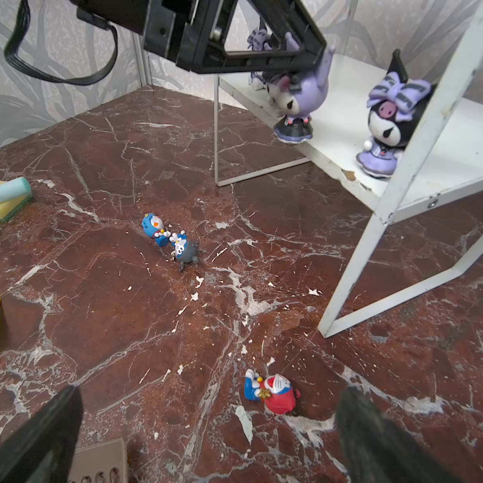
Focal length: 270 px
Poking the red-headed figurine at (274, 393) so it drifts toward the grey-headed figurine at (184, 250): left or right side, as the camera sees it?
=> Right
Imagine showing someone this image flipped left-to-right; which object would they see farther right, the blue-headed figurine at (155, 228) or the red-headed figurine at (274, 393)?
=> The blue-headed figurine
Suppose a coordinate system puts the grey-headed figurine at (184, 250) at a higher x than the purple-headed figurine at (300, 97). Toward which image side, right or left, does x increase?
=> Left
Would a line sliding down from the top of the photo reach the purple-headed figurine at (300, 97) before the grey-headed figurine at (184, 250)?
=> Yes
A vertical partition drawn in the image halfway between the blue-headed figurine at (155, 228) and the purple-headed figurine at (300, 97) splits the picture in two. Which part holds the blue-headed figurine at (155, 228): right or left?
=> Left
A robot must accept the correct claim about distance to the camera. Which does it accept: the blue-headed figurine at (155, 228) is nearer or the purple-headed figurine at (300, 97) is nearer?
=> The purple-headed figurine is nearer
